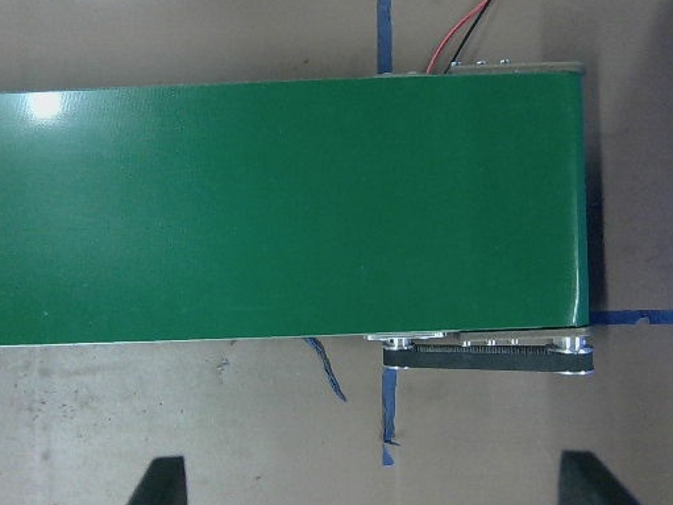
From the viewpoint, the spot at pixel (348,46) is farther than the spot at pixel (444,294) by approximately 0.066 m.
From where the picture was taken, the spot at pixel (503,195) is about 0.361 m away.
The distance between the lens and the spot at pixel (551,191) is 0.361 m.
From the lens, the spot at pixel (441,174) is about 0.360 m away.
